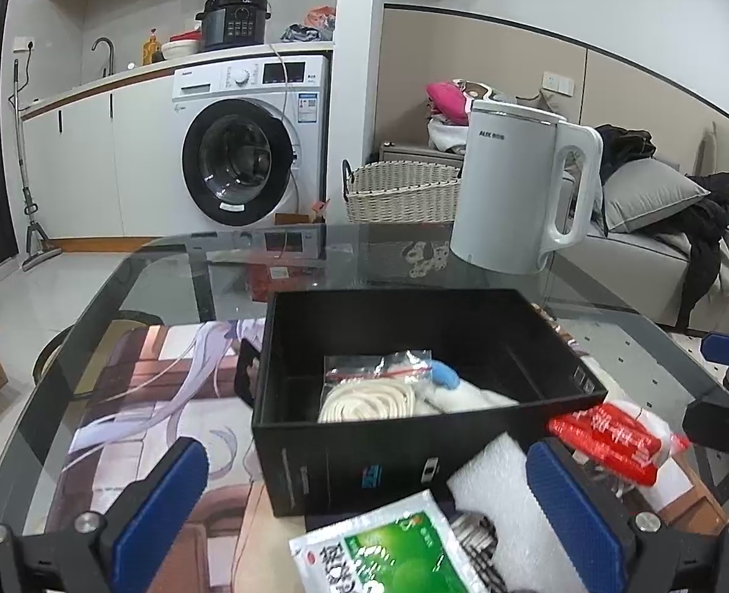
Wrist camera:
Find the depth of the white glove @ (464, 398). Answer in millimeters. 236 mm
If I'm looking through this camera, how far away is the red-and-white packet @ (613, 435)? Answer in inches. 5.5 in
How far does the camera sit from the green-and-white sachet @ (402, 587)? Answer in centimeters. 12.0 cm
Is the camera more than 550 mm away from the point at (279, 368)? no
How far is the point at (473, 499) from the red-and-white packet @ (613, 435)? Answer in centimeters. 7.2 cm
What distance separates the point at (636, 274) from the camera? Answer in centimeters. 114.4 cm
